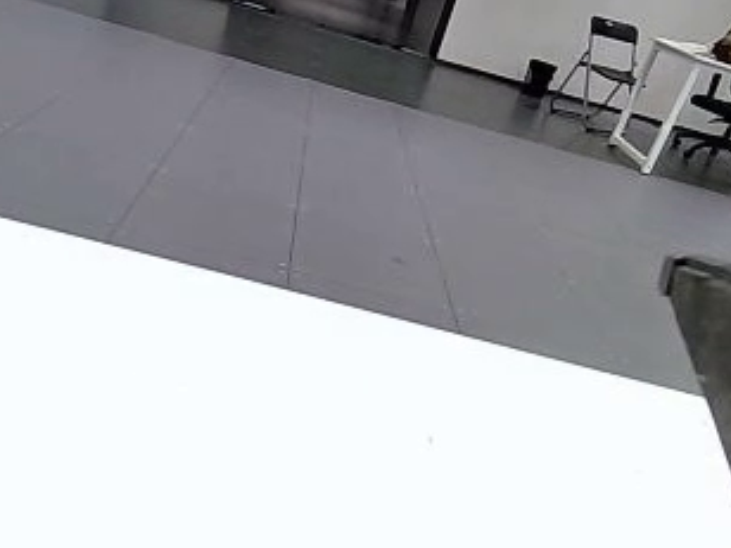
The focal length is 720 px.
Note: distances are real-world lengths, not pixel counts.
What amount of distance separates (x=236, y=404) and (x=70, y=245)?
0.484 ft

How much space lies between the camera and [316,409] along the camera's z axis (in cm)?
33.5

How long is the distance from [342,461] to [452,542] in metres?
0.054

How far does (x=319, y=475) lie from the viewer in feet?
0.985

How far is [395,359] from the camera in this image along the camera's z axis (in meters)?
0.391

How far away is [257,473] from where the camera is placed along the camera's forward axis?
0.291 meters

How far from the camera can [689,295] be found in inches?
3.71

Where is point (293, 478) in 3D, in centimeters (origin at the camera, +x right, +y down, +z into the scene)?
(-3.0, 8.2, 29.4)

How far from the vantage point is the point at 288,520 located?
0.275 metres

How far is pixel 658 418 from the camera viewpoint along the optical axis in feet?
1.388

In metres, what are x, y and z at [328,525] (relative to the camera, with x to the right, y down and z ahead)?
(-0.014, 0.095, 0.280)

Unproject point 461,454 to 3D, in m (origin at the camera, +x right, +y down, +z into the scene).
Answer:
(0.043, 0.082, 0.339)

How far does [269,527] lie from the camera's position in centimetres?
27.0

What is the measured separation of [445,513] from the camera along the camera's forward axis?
30.5 centimetres

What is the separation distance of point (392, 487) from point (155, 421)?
0.335 ft

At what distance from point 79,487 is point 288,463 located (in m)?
0.082

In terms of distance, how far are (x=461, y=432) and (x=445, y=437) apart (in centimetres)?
1.2

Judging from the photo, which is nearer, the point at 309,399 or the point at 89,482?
the point at 89,482

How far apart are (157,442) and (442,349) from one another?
18.1 cm
